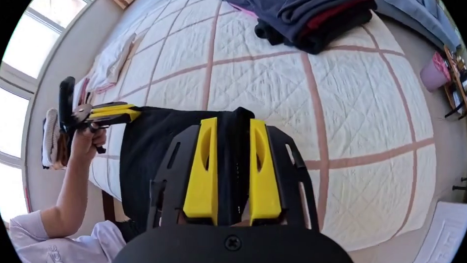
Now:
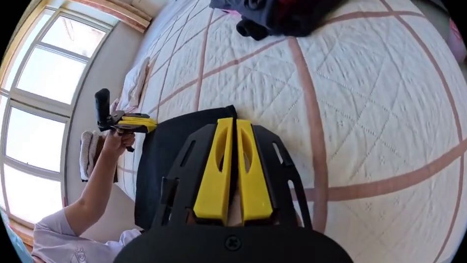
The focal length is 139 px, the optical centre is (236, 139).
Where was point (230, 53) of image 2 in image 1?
[244, 49]
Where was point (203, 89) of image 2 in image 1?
[214, 75]
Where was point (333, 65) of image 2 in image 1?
[332, 81]
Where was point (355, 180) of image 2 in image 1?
[345, 155]
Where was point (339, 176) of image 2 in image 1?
[335, 152]
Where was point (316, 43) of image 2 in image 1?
[321, 61]
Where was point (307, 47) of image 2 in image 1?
[315, 63]
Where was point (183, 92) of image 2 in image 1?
[187, 74]
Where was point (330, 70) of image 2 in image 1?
[329, 83]
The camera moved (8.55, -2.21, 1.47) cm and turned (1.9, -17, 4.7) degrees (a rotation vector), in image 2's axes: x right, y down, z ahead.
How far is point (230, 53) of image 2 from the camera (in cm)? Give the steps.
Same point in image 1: (244, 49)
Lens distortion: too large to triangulate
Estimated depth ~ 22.3 cm
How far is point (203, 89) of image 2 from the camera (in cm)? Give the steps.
Same point in image 1: (214, 75)
Lens distortion: small
With the camera's turn undone = (214, 75) rotated by (-1.9, 17, -4.7) degrees = (251, 81)
Shift in x = 251 - 203 = 48 px
Pixels from centre = 251 - 236 = 15 px
Depth = (focal length * move right - pixels from centre * move ahead) / shift = (139 * 8.55 - 15 * 1.47) / 48 = (1188.45 - 22.05) / 48 = 1166.4 / 48 = 24.3 cm
